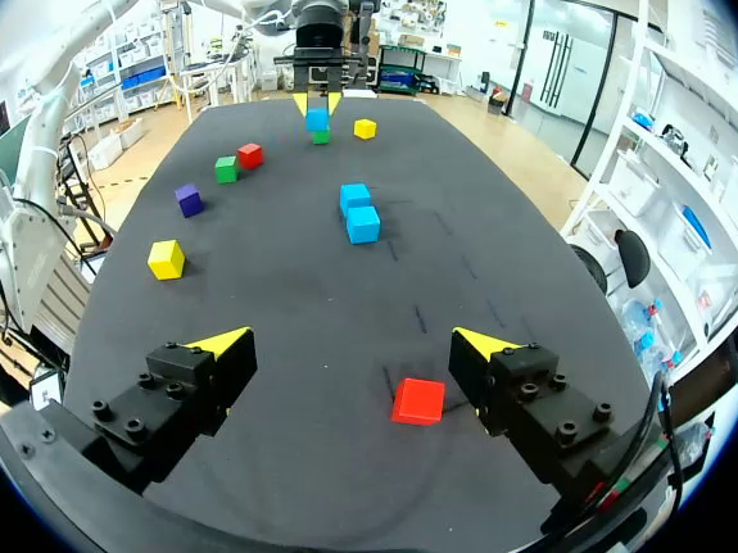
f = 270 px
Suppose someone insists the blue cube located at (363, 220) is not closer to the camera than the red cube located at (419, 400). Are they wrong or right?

Right

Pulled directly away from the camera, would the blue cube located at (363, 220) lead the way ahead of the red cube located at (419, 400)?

Yes

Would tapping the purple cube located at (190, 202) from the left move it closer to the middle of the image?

Yes

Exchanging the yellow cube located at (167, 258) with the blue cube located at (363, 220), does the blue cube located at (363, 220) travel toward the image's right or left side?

Left

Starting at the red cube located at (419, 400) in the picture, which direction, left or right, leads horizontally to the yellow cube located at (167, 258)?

Left

